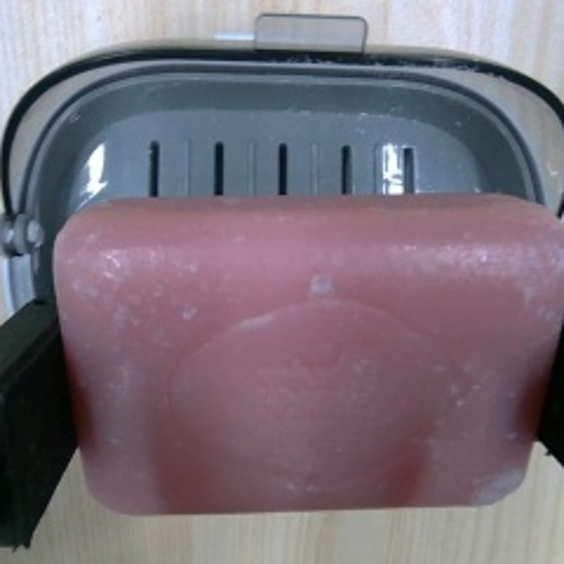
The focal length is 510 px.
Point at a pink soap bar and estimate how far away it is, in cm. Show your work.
Location: (309, 337)
Endpoints: (68, 358), (555, 347)
Apparent span = √((555 - 68)² + (358 - 347)²) = 487 px
Real span ≈ 7.5 cm
Depth = focal length × real span / apparent span = 510 × 7.5 / 487 = 7.9 cm
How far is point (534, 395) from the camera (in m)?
0.081
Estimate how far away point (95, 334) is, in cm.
7.5
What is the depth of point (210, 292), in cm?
7.2
